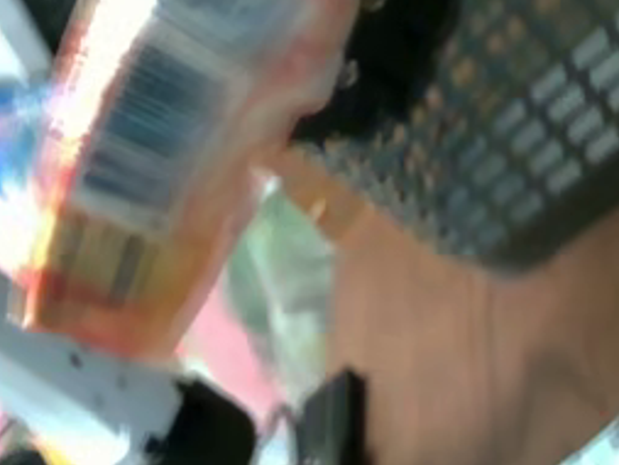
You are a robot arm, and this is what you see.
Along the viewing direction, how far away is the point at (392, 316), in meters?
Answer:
0.768 meters.
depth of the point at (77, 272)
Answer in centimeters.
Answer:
13.4 centimeters.
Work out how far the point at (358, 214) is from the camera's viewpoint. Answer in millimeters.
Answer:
1059 millimeters.
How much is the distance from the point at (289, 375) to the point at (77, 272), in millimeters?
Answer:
1080 millimeters.
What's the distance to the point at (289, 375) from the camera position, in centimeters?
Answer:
119.4 centimeters.
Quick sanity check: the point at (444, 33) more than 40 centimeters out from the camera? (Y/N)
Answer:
N.
